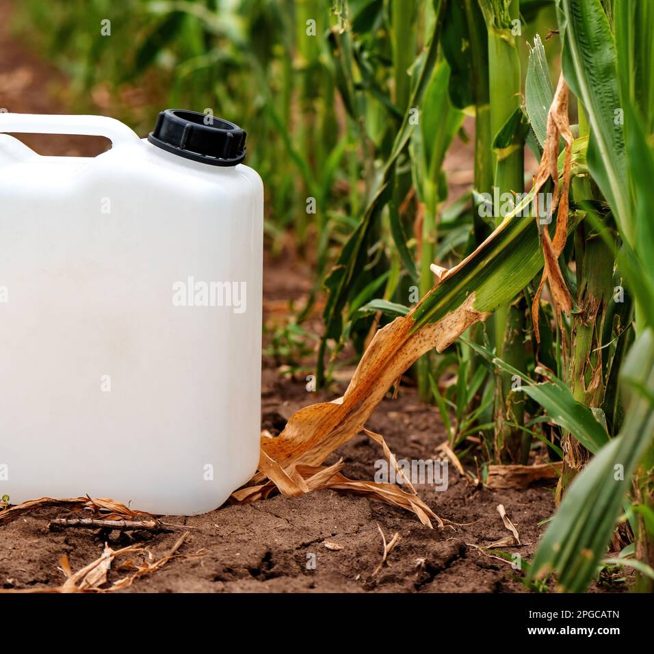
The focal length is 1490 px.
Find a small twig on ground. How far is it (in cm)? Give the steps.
Pixel: (114, 523)
Endpoints: (48, 523), (187, 529)
Span in the image = sqrt((187 - 48)^2 + (529 - 523)^2) = 139 px
Physical span: about 10.5 cm
Distance = focal length * physical span / span in the image = 1490 * 10.5 / 139 = 112.6 cm
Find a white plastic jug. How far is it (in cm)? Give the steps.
Pixel: (92, 313)
Endpoints: (88, 494), (96, 118)
Span in the image = sqrt((96 - 88)^2 + (494 - 118)^2) = 376 px
Physical span: about 28.5 cm
Distance = focal length * physical span / span in the image = 1490 * 28.5 / 376 = 112.9 cm
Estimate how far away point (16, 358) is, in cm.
113.5
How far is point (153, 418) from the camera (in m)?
1.132
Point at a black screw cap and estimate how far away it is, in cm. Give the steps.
Pixel: (200, 137)
Endpoints: (154, 126), (245, 148)
Span in the image = sqrt((245 - 154)^2 + (148 - 126)^2) = 94 px
Physical span: about 7.0 cm
Distance = focal length * physical span / span in the image = 1490 * 7.0 / 94 = 111.0 cm
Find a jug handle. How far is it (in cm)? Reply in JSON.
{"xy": [50, 126], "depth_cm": 112.1}
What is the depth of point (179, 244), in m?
1.105
